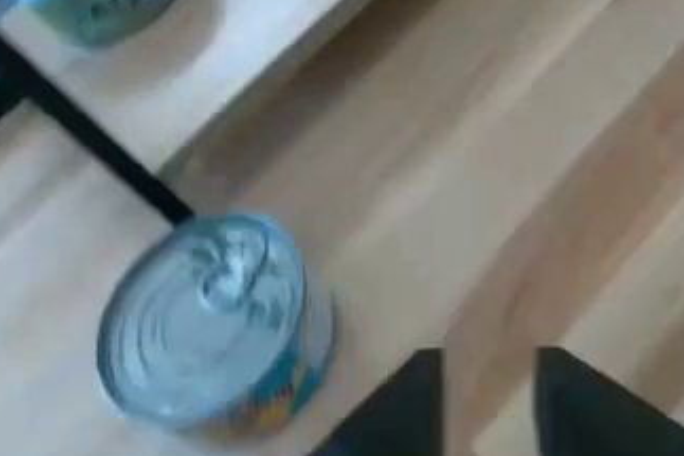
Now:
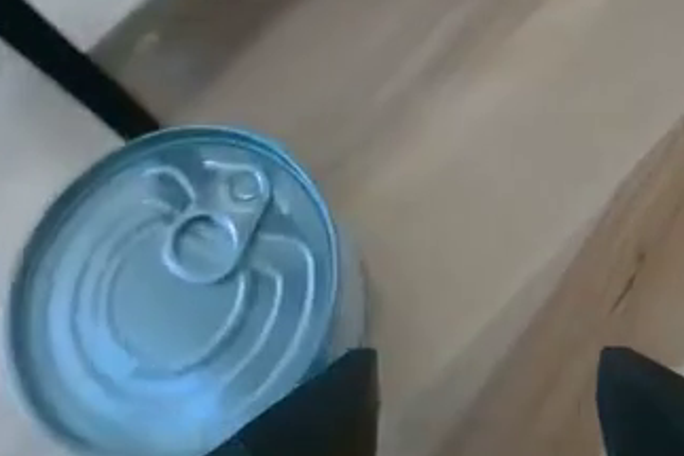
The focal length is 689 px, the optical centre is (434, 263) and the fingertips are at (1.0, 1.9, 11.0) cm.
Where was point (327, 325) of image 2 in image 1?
[292, 332]
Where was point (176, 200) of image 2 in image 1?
[206, 261]
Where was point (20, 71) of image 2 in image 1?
[119, 196]
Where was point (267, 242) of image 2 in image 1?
[262, 282]
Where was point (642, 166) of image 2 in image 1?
[526, 221]
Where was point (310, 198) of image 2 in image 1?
[290, 251]
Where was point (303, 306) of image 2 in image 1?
[281, 321]
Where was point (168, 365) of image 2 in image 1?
[197, 366]
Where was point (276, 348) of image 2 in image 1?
[264, 348]
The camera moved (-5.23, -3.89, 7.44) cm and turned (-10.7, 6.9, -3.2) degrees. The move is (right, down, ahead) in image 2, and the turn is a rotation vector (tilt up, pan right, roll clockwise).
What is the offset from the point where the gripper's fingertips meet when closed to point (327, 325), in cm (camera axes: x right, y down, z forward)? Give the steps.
Same point in image 1: (292, 332)
Lens distortion: small
With the camera's turn undone = (292, 332) rotated by (10.7, -6.9, 3.2) degrees = (203, 192)
Parallax in y = 192 − 325 = -133 px
Pixels from centre = 192 − 263 = -71 px
Depth = (focal length × move down − pixels from centre × move ahead) / parallax = (689 × (-3.89) − (-71) × 7.44) / (-133) = (-2680.21 − (-528.24)) / (-133) = -2151.97 / (-133) = 16.2 cm
Right of the camera = (x − centre x) × depth / focal length = (327 − 434) × 16.2 / 689 = -2.5 cm
Down from the camera = (y − centre y) × depth / focal length = (325 − 263) × 16.2 / 689 = 1.5 cm
From the fingertips = (right, down, depth) − fingertips = (-2.5, 1.5, 16.2) − (1.0, 1.9, 11.0) = (-3.5, -0.4, 5.2) cm
Would the fingertips close on that exact spot? no
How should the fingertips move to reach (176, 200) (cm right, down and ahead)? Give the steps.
Same point in image 1: (206, 261)
Lens distortion: small
With the camera's turn undone = (206, 261) rotated by (10.7, -6.9, 3.2) degrees = (108, 111)
Parallax in y = 111 − 200 = -89 px
Pixels from centre = 111 − 263 = -152 px
Depth = (focal length × move down − pixels from centre × move ahead) / parallax = (689 × (-3.89) − (-152) × 7.44) / (-89) = (-2680.21 − (-1130.88)) / (-89) = -1549.33 / (-89) = 17.4 cm
Right of the camera = (x − centre x) × depth / focal length = (176 − 434) × 17.4 / 689 = -6.5 cm
Down from the camera = (y − centre y) × depth / focal length = (200 − 263) × 17.4 / 689 = -1.6 cm
From the fingertips = (right, down, depth) − fingertips = (-6.5, -1.6, 17.4) − (1.0, 1.9, 11.0) = (-7.5, -3.5, 6.4) cm
Would the fingertips close on that exact spot? no
